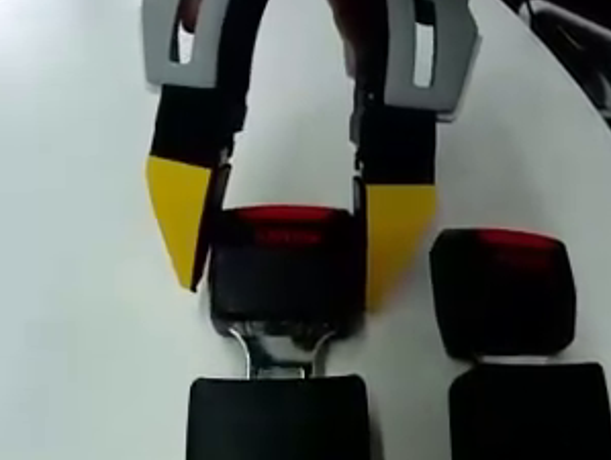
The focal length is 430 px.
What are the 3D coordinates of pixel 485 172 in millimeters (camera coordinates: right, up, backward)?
(90, 31, -204)

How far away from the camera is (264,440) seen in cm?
9.6

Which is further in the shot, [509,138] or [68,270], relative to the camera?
[509,138]

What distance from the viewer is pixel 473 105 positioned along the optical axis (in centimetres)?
24.1

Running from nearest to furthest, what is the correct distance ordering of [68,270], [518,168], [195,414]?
[195,414]
[68,270]
[518,168]

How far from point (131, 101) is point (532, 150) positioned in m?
0.23

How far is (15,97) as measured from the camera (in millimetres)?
265

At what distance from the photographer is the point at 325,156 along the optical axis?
20.6 cm

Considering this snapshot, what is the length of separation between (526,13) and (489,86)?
56.5 cm

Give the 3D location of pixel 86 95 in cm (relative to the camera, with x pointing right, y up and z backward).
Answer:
(-14.0, 9.5, -25.1)

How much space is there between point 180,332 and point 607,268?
193 mm

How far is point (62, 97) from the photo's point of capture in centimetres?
25.4

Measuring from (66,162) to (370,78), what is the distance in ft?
0.56

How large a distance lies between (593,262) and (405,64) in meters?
0.13

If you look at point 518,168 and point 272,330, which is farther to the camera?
point 518,168

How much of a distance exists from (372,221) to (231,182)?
0.277 feet

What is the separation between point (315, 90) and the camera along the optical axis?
241mm

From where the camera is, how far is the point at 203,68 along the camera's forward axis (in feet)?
0.40

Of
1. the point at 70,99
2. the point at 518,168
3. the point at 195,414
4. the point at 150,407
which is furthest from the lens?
the point at 70,99

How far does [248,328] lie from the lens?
134mm

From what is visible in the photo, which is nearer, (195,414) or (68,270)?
(195,414)

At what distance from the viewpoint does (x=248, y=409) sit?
104mm

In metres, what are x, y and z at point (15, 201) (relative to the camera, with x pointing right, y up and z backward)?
(-0.152, 0.022, -0.193)
